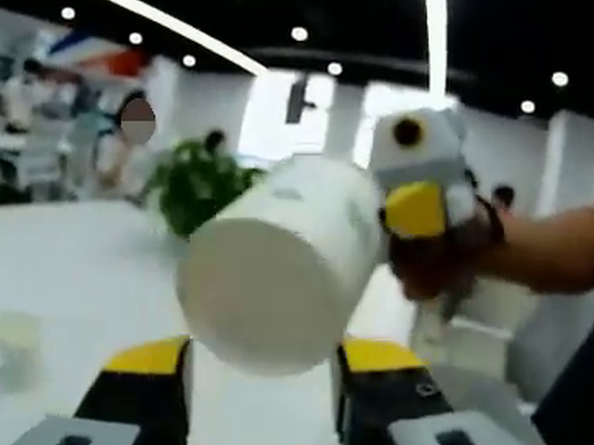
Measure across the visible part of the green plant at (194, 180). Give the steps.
Physical size ≈ 22.8 cm
Edges: (160, 209), (226, 155)
Size in the image = √((226 − 160)² + (209 − 155)²) = 85 px
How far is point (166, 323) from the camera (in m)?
0.58
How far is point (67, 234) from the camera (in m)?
0.88
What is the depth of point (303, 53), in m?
5.19
